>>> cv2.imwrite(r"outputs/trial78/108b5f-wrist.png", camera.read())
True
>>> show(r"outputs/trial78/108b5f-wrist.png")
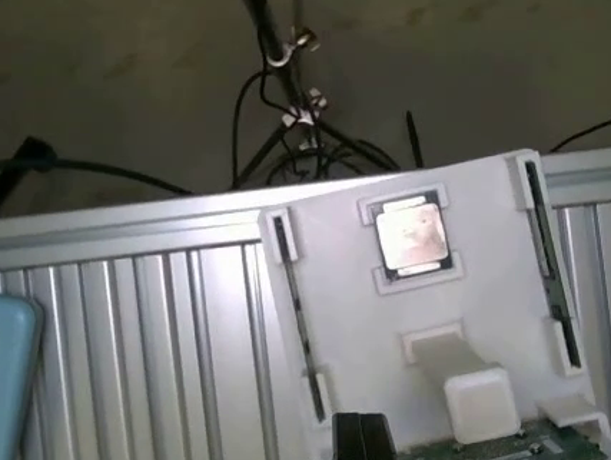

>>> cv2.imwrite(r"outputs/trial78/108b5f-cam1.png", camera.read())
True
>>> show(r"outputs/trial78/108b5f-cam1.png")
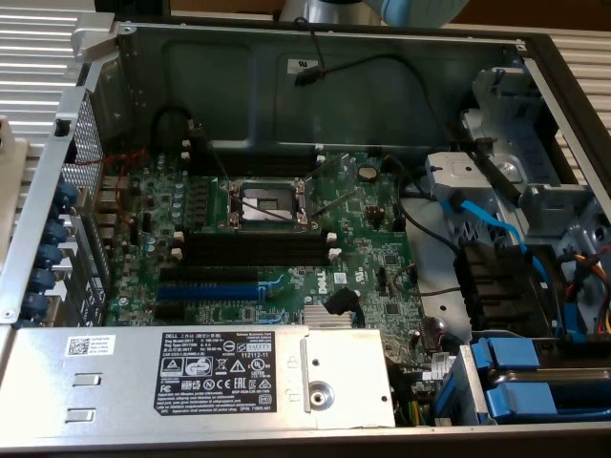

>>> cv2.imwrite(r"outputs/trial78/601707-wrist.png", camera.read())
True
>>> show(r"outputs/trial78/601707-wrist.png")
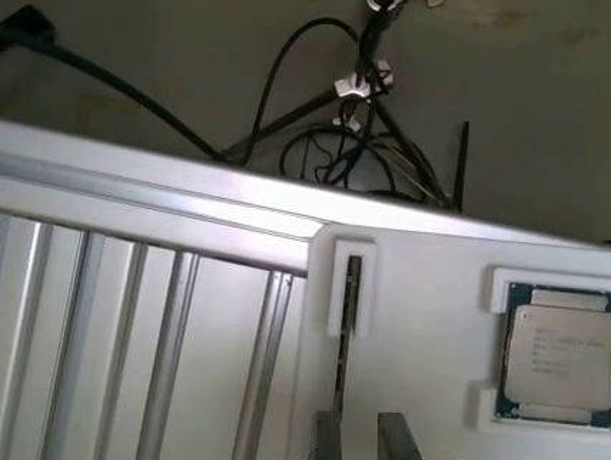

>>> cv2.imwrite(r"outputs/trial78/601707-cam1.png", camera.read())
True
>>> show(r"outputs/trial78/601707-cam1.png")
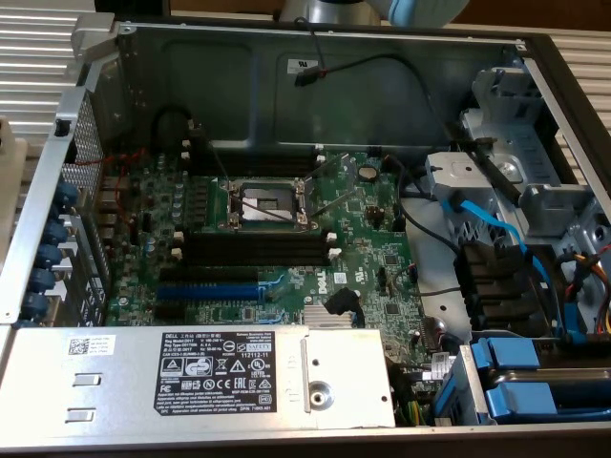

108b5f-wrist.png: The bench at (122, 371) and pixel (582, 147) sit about 1.124 metres from each other.
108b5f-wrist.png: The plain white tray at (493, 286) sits 0.378 metres from the camera.
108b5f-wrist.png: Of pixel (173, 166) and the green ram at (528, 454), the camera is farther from pixel (173, 166).
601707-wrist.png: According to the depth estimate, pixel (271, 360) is 0.236 metres from the camera.
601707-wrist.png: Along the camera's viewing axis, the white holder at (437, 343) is 0.224 metres out.
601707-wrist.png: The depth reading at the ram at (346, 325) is 0.202 metres.
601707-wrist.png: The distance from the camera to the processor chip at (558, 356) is 0.211 metres.
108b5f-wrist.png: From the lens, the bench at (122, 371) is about 0.402 metres away.
